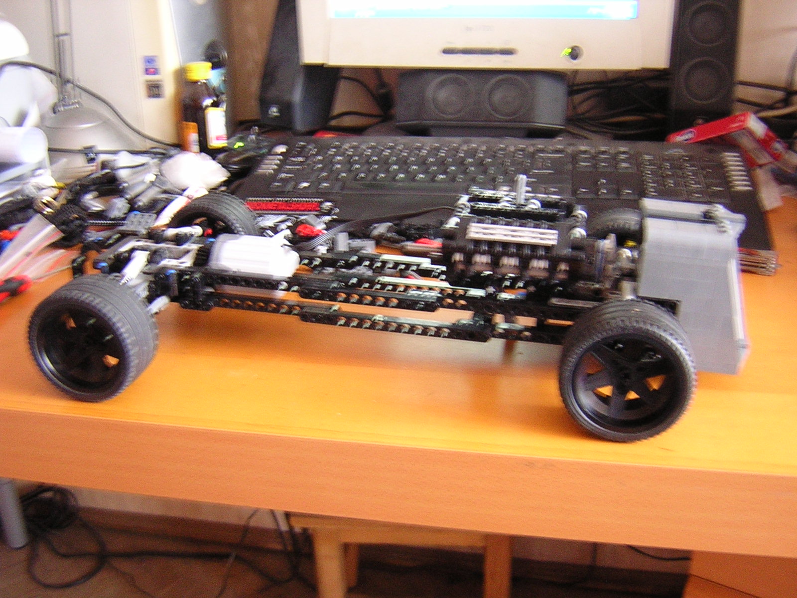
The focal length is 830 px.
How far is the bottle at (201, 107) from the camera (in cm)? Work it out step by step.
Edge pixels: (205, 61), (206, 153)
Real size ≈ 11.2 cm
Size in the image = √((206 − 205)² + (153 − 61)²) = 92 px
Distance from the camera = focal length × real size / size in the image = 830 × 11.2 / 92 = 101.0 cm
